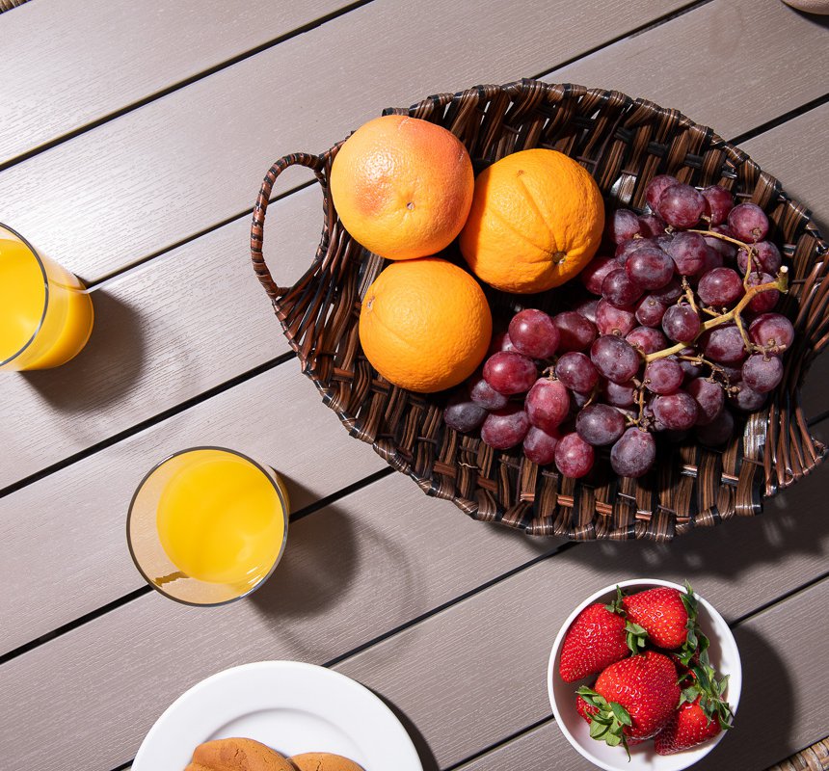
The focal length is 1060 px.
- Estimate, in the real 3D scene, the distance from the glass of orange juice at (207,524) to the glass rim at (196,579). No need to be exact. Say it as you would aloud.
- Three centimetres.
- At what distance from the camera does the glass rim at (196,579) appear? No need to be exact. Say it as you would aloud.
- Fifty-eight centimetres.
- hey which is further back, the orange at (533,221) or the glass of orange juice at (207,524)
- The glass of orange juice.
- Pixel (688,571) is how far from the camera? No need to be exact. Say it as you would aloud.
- Sixty-two centimetres.
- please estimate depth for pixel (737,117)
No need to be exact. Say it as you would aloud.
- Sixty-one centimetres.
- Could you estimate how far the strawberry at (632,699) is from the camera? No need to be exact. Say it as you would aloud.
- Fifty-five centimetres.
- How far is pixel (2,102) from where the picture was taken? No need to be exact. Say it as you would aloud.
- Sixty-one centimetres.
